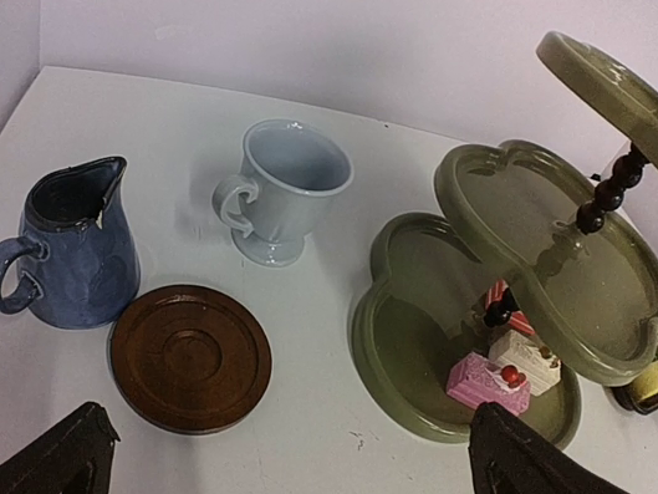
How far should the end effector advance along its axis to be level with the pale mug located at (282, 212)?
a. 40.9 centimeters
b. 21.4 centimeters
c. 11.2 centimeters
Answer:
b
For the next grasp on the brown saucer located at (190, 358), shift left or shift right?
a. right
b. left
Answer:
b
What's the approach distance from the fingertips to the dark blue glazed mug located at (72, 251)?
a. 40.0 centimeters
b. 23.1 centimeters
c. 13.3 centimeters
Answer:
c
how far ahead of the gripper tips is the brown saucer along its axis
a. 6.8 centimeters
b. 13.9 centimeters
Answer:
b
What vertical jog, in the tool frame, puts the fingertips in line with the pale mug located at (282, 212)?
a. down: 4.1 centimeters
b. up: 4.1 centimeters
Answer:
a
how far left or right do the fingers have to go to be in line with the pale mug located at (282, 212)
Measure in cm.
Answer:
left: 0.9 centimeters
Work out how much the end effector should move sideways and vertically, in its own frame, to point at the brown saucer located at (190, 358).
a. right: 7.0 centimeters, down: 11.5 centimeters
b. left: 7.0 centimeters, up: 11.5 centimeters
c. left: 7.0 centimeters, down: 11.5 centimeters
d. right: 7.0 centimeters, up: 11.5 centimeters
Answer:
c
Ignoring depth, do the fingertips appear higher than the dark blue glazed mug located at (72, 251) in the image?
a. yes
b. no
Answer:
b
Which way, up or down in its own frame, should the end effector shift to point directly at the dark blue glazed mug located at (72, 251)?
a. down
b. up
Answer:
a
